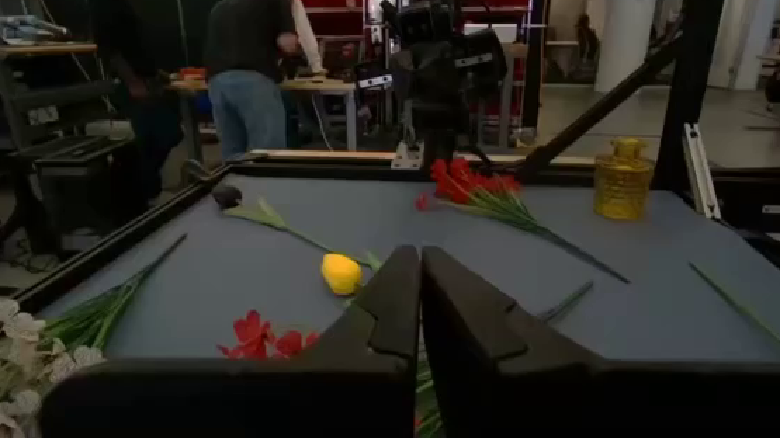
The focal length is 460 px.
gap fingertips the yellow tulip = 33 cm
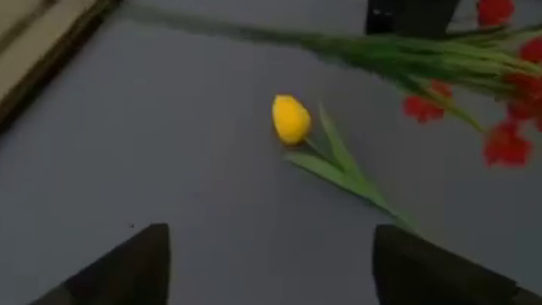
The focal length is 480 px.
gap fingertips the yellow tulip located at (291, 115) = 37 cm
